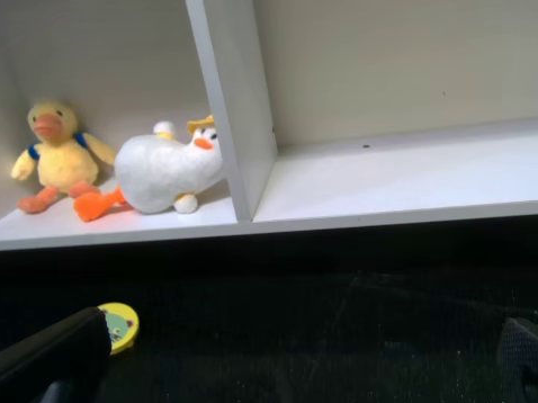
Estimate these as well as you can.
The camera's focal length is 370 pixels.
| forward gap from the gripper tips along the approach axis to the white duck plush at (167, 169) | 24.3 centimetres |
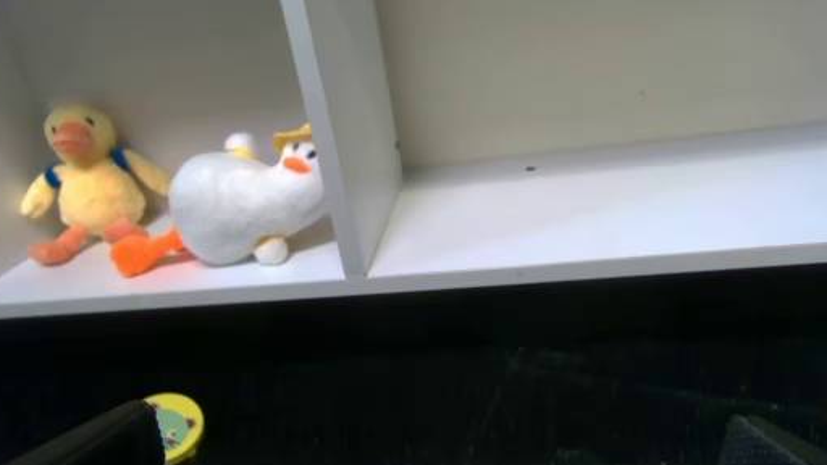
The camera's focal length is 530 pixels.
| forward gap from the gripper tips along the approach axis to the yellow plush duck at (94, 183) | 32.4 centimetres |
